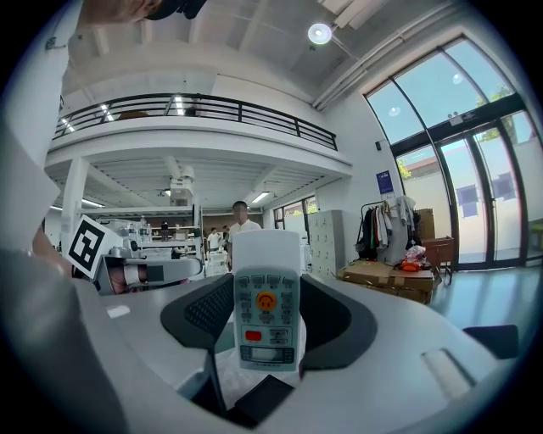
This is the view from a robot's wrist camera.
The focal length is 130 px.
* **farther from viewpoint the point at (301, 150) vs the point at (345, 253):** the point at (345, 253)
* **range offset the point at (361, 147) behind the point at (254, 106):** 1.3 feet
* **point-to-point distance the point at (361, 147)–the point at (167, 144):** 12.0 feet
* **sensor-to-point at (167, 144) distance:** 3.9 feet
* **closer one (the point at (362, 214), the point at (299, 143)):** the point at (299, 143)
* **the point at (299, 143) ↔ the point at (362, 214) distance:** 6.3 feet
